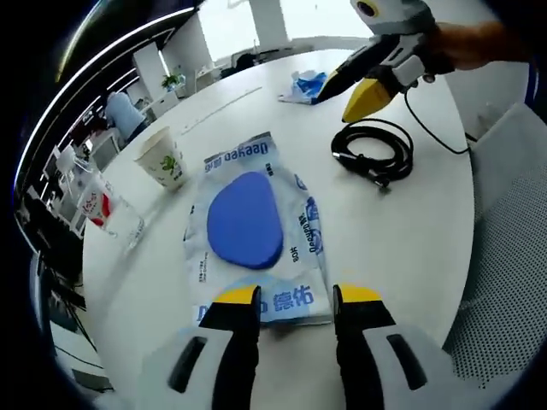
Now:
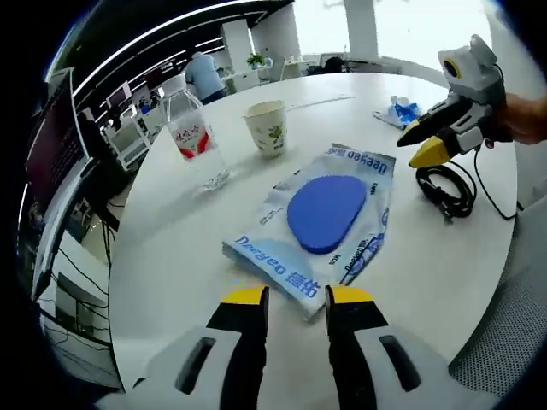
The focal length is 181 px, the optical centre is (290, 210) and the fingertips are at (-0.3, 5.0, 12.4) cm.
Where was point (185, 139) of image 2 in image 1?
[90, 210]
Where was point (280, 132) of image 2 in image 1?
[174, 161]
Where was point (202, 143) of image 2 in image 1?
[104, 206]
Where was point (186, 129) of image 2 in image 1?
[87, 199]
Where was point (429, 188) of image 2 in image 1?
[349, 160]
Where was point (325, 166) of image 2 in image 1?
[213, 183]
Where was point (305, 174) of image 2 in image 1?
[201, 205]
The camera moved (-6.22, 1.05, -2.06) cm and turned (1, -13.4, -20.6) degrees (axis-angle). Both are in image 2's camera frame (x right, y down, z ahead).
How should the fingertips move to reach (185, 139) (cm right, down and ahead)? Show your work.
In image 1: (90, 210)
Lens distortion: too large to triangulate
Depth ≈ 18.6 cm
Right of the camera ≈ -13.1 cm
Down from the camera ≈ -8.8 cm
From the fingertips = (right, down, depth) - fingertips = (-13.1, -8.8, 18.6) - (-0.3, 5.0, 12.4) = (-12.8, -13.8, 6.2) cm
If I closed now, would that point be between the fingertips? no
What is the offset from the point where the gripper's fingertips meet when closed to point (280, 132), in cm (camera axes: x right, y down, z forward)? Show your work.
In image 1: (174, 161)
Lens distortion: too large to triangulate
Depth ≈ 26.1 cm
Right of the camera ≈ -1.5 cm
Down from the camera ≈ -12.0 cm
From the fingertips = (right, down, depth) - fingertips = (-1.5, -12.0, 26.1) - (-0.3, 5.0, 12.4) = (-1.2, -17.0, 13.7) cm
If I closed now, would that point be between the fingertips? no
